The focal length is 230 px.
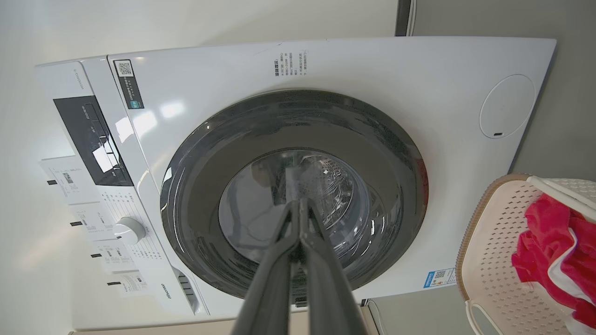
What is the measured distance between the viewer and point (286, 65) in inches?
14.07

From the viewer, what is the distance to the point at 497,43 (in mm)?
371

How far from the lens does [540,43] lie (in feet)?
1.242

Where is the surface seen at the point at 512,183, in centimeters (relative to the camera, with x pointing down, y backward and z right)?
(-0.2, -35.5, 34.5)

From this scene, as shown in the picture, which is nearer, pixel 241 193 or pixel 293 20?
pixel 241 193

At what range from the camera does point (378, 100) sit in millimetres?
394

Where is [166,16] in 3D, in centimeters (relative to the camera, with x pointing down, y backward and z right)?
(-54.8, -71.9, -42.9)

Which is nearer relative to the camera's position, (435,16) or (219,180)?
(219,180)

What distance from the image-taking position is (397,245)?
48.0 centimetres

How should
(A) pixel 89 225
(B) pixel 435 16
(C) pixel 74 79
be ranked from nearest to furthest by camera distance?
(C) pixel 74 79
(A) pixel 89 225
(B) pixel 435 16

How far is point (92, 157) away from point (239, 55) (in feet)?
1.087

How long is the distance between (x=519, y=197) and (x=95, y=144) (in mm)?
759

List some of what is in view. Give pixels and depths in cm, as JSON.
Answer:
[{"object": "basket", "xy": [493, 242], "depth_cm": 44.4}]

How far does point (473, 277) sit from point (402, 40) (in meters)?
0.483

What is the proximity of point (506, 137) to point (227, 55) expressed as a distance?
544mm

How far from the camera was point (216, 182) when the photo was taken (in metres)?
0.397

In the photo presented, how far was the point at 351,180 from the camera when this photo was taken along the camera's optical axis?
0.465 m

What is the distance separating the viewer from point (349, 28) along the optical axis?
816 millimetres
